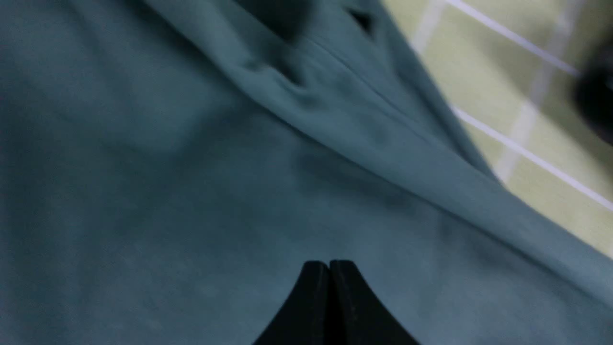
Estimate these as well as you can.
The range from the camera to the point at 511,156 is 210mm.
The range from the camera to the point at 534,185 is 209mm.
The range from the camera to the point at 360,299 is 93mm.
The range from the camera to the point at 529,92 is 213mm.
The range from the camera to the point at 464,45 is 214mm.
The range from the camera to the point at 313,270 is 108mm.
The z-distance from the camera to the point at 323,308 is 90mm.
The distance from the point at 529,92 to the point at 323,308 is 174mm.
